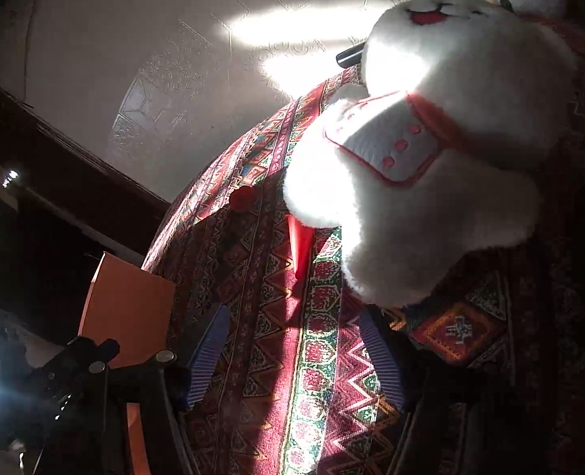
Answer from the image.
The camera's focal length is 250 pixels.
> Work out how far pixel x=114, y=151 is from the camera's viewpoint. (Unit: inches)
25.7 inches.
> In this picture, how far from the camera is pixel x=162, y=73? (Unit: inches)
16.2 inches.
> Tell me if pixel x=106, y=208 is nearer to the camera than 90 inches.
Yes.
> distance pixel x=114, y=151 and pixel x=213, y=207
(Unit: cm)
61.6 centimeters.
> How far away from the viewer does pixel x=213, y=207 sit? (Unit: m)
0.372 meters.
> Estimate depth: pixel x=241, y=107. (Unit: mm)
489 millimeters.
